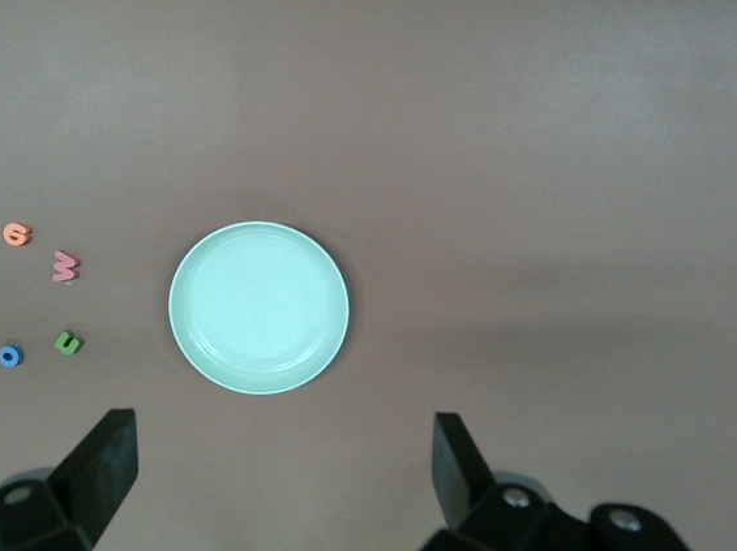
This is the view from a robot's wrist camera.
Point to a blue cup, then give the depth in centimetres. Not in view.
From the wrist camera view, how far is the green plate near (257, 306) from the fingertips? Approx. 41.7 cm.
